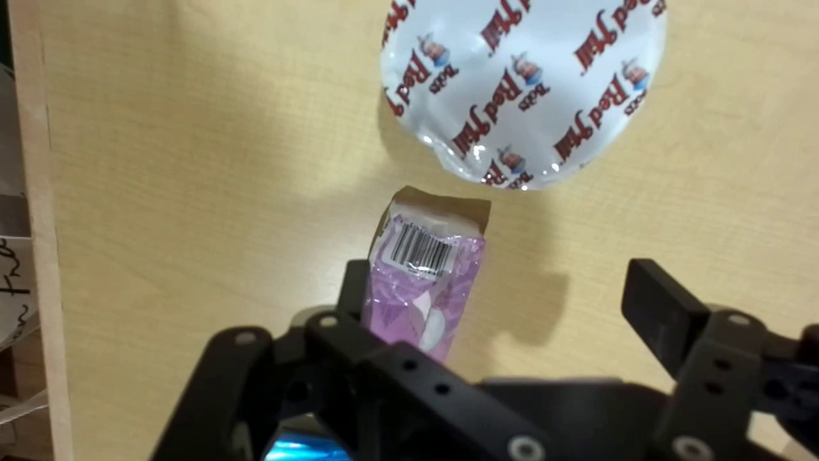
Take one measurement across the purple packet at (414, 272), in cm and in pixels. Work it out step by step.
Actual size ≈ 6.2 cm
Edges: (370, 256), (468, 292)
Apparent size = √((468 − 370)² + (292 − 256)²) = 104 px
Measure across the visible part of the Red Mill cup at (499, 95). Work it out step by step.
Actual size ≈ 9.4 cm
Edges: (384, 95), (645, 95)
Apparent size = 645 − 384 = 261 px
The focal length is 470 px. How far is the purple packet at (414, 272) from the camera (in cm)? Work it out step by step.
Depth = focal length × actual size ÷ apparent size = 470 × 6.2 ÷ 104 = 28.0 cm
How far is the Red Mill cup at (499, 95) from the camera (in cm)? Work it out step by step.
Depth = focal length × actual size ÷ apparent size = 470 × 9.4 ÷ 261 = 16.9 cm
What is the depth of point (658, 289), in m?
0.139
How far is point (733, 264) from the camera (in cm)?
29.0
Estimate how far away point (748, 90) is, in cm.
24.5
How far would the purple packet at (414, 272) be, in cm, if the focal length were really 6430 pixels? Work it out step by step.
Depth = focal length × actual size ÷ apparent size = 6430 × 6.2 ÷ 104 = 383.3 cm
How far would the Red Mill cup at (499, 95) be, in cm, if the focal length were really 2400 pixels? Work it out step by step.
Depth = focal length × actual size ÷ apparent size = 2400 × 9.4 ÷ 261 = 86.4 cm
